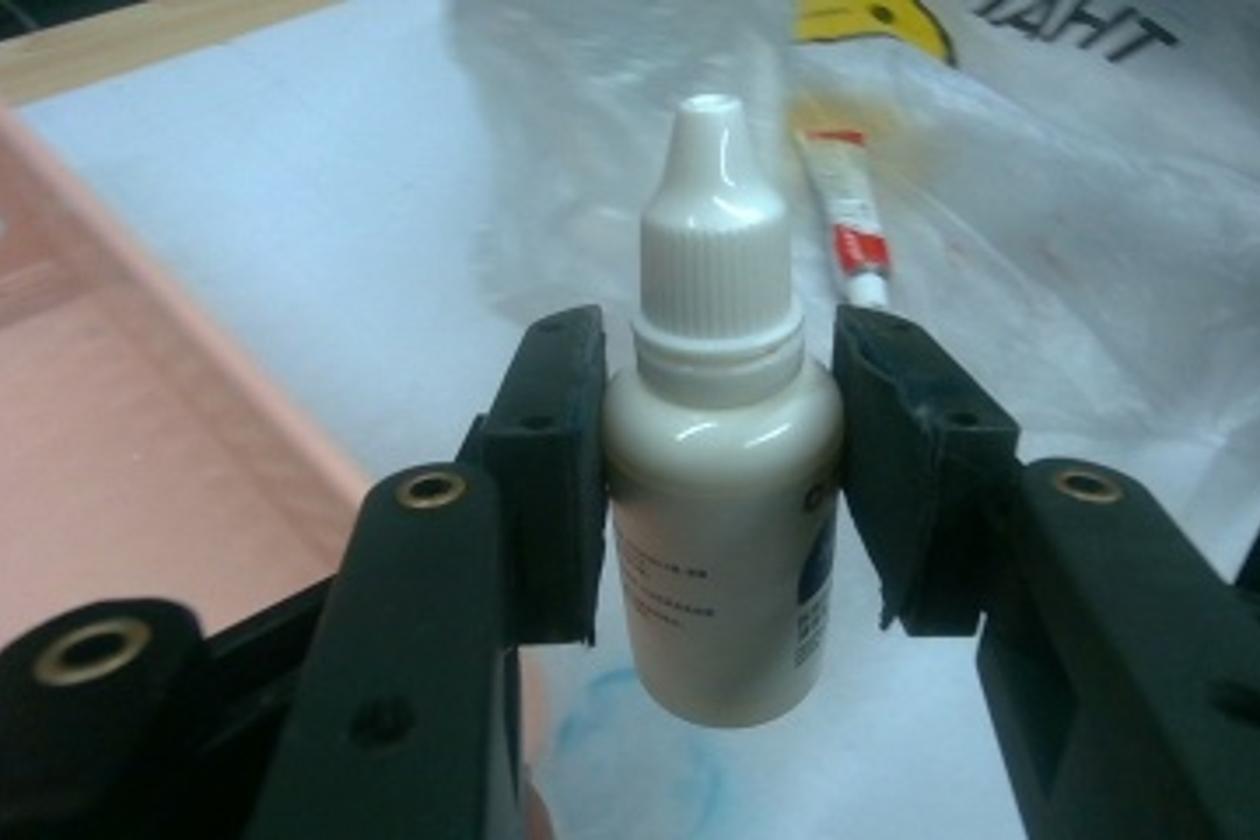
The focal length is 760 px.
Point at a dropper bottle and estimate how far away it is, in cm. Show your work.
Location: (719, 460)
Endpoints: (607, 411), (841, 411)
Apparent size = 841 - 607 = 234 px
Physical size ~ 3.1 cm
Depth = focal length * physical size / apparent size = 760 * 3.1 / 234 = 10.1 cm
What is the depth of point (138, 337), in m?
0.253
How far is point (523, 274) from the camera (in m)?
0.304
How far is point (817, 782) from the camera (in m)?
0.205
